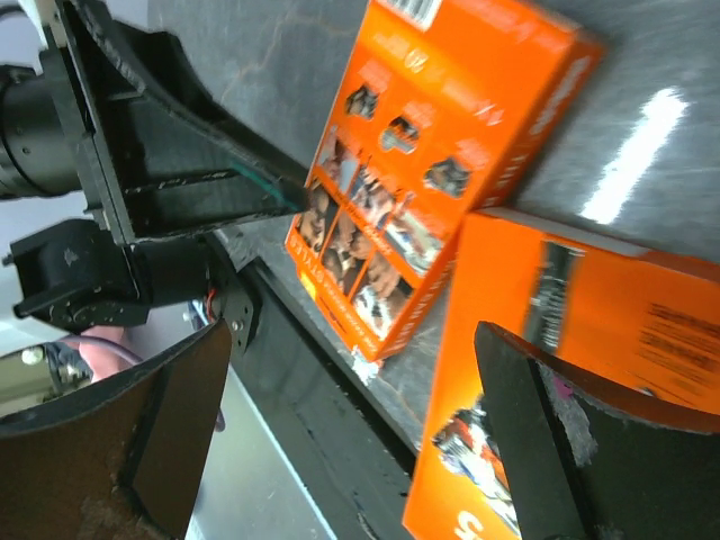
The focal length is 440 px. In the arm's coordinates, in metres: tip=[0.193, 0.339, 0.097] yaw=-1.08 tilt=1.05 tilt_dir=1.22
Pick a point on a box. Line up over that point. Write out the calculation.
Box: at (456, 87)
Where the gripper would land: (458, 304)
Error right in the picture ≈ 0.000 m
Error up in the picture ≈ 0.087 m
Picture right, in the arm's axes = (cos(yaw), sin(yaw)) = (cos(-1.08), sin(-1.08)) = (0.471, -0.882)
Picture up, in the arm's axes = (-sin(yaw), cos(yaw)) = (0.882, 0.471)
Move = error right × picture right + error up × picture up = 0.000 × (0.471, -0.882) + 0.087 × (0.882, 0.471) = (0.077, 0.041) m
Goal = tip + move = (0.193, 0.339) + (0.077, 0.041) = (0.270, 0.380) m
Distance to move = √(0.077² + 0.041²) = 0.087 m
Already lined up (within 0.02 m)? 0.087 ≥ 0.02, so no
